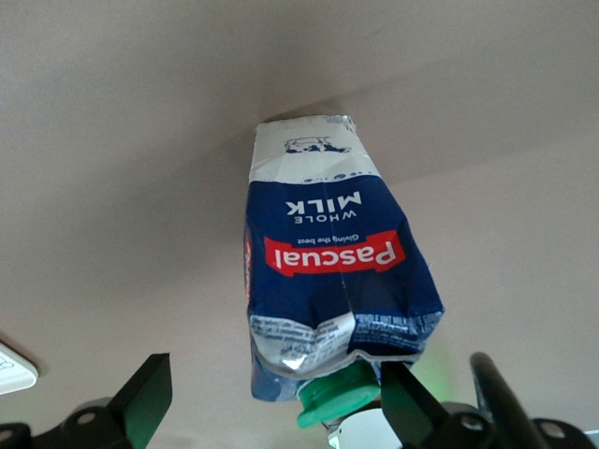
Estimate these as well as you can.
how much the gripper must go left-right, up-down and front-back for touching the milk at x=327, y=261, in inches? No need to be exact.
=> Right by 1 inch, up by 2 inches, back by 1 inch
